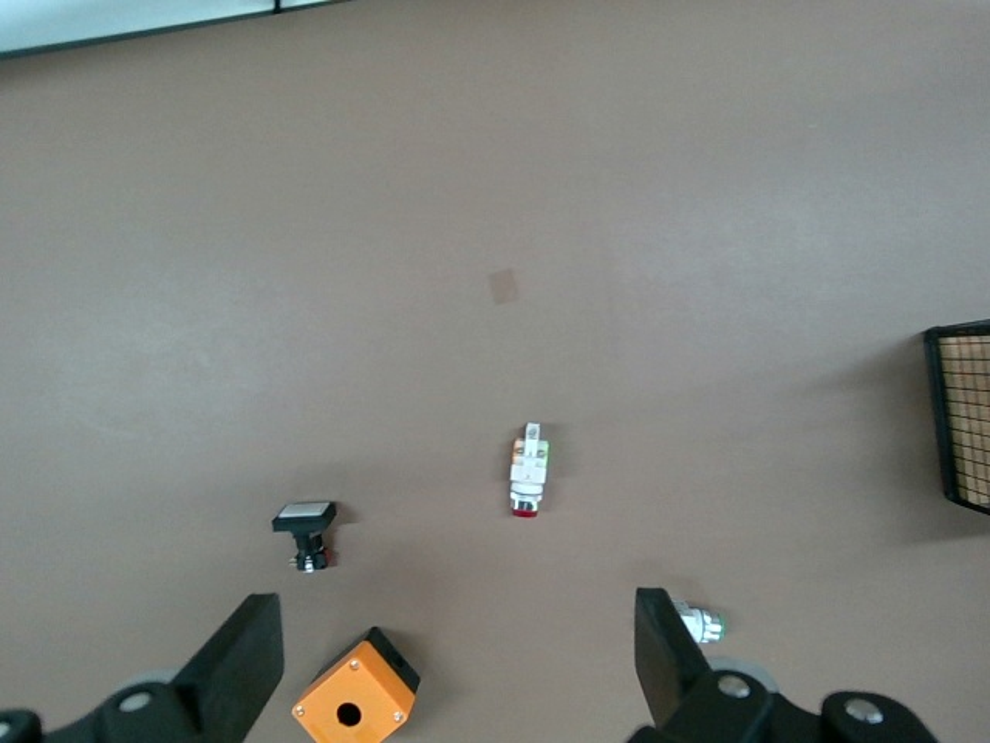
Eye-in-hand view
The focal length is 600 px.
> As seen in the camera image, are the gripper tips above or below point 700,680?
above
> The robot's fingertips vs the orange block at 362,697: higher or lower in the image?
higher
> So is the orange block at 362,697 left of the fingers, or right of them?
left
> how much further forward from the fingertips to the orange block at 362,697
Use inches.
12.8
